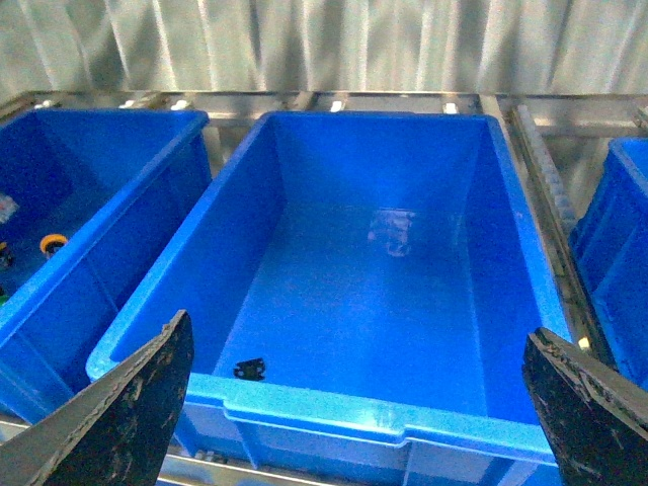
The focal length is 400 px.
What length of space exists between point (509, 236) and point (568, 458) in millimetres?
390

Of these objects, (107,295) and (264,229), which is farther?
(264,229)

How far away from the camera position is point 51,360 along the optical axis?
0.383 meters

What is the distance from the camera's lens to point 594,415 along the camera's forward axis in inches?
2.97

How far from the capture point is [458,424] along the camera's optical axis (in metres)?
0.248

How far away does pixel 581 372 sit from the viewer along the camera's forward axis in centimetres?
7.8

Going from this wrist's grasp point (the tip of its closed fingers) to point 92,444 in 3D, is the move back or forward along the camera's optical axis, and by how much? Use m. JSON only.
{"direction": "back", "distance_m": 0.036}

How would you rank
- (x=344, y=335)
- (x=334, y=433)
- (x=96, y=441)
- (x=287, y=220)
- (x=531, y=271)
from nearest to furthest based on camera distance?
(x=96, y=441) < (x=334, y=433) < (x=531, y=271) < (x=344, y=335) < (x=287, y=220)

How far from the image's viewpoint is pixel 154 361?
0.081 meters

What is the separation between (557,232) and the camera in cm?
60.5

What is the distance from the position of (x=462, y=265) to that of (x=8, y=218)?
0.765m

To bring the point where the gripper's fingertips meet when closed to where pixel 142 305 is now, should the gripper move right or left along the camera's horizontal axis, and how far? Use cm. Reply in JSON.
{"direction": "left", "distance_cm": 16.6}

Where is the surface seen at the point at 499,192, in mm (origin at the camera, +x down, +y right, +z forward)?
(-70, 223, 511)

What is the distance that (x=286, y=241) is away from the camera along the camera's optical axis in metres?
0.678

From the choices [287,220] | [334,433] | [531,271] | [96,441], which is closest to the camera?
[96,441]

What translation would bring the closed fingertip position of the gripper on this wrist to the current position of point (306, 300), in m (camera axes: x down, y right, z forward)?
(0.051, -0.033, 0.471)

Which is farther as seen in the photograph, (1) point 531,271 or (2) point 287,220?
(2) point 287,220

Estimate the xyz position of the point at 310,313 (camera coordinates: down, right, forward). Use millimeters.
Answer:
(89, -19, 552)

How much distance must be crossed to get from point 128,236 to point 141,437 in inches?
17.76

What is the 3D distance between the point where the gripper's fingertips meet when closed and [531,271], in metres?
0.312

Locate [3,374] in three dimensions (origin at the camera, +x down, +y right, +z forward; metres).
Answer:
(0.109, -0.276, 0.344)

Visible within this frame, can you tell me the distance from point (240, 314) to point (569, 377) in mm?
505

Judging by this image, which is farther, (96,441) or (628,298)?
(628,298)

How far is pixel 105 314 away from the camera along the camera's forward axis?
44.6 cm

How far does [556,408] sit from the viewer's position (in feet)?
0.280

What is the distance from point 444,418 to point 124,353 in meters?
0.252

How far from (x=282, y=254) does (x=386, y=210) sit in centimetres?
21.6
